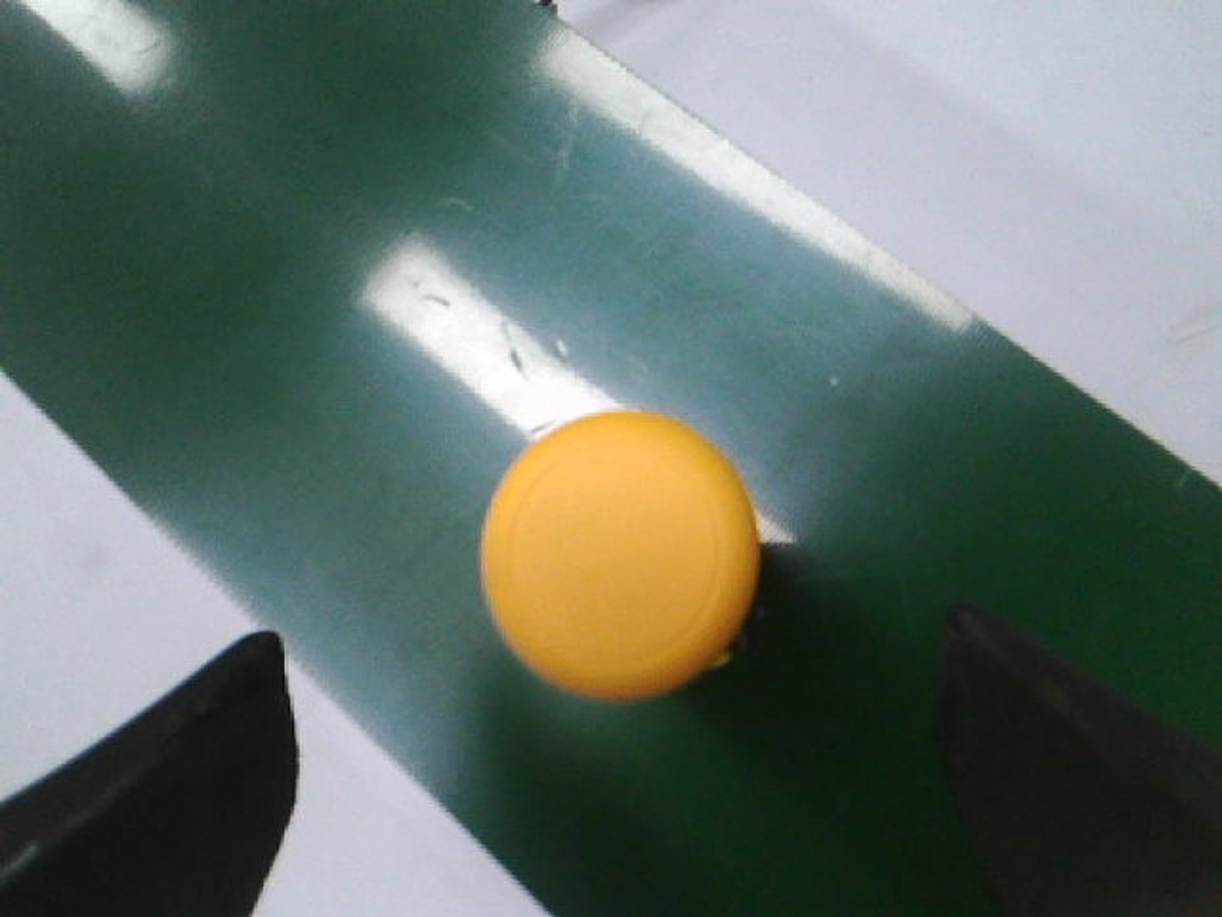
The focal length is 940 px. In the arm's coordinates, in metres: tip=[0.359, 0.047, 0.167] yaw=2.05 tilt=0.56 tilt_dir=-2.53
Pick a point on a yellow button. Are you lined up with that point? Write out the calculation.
Yellow button: pixel (621, 551)
Where the gripper would land: (632, 692)
Error right in the image ≈ -0.001 m
Error up in the image ≈ 0.017 m
Image right, in the arm's axes = (cos(yaw), sin(yaw)) = (cos(2.05), sin(2.05)) = (-0.461, 0.887)
Image up, in the arm's axes = (-sin(yaw), cos(yaw)) = (-0.887, -0.461)
Move = error right × image right + error up × image up = -0.001 × (-0.461, 0.887) + 0.017 × (-0.887, -0.461) = (-0.015, -0.009) m
New position = tip + move = (0.359, 0.047) + (-0.015, -0.009) = (0.344, 0.038) m
Distance to move = √((-0.015)² + (-0.009)²) = 0.017 m
Lined up (within 0.02 m)? 0.017 < 0.02, so yes
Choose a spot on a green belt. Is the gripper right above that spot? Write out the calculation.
Green belt: pixel (231, 287)
Where the gripper would land: (632, 692)
Error right in the image ≈ -0.097 m
Error up in the image ≈ 0.088 m
Image right, in the arm's axes = (cos(yaw), sin(yaw)) = (cos(2.05), sin(2.05)) = (-0.461, 0.887)
Image up, in the arm's axes = (-sin(yaw), cos(yaw)) = (-0.887, -0.461)
Move = error right × image right + error up × image up = -0.097 × (-0.461, 0.887) + 0.088 × (-0.887, -0.461) = (-0.033, -0.127) m
New position = tip + move = (0.359, 0.047) + (-0.033, -0.127) = (0.326, -0.080) m
Distance to move = √((-0.033)² + (-0.127)²) = 0.131 m
Lined up (within 0.02 m)? 0.131 ≥ 0.02, so no
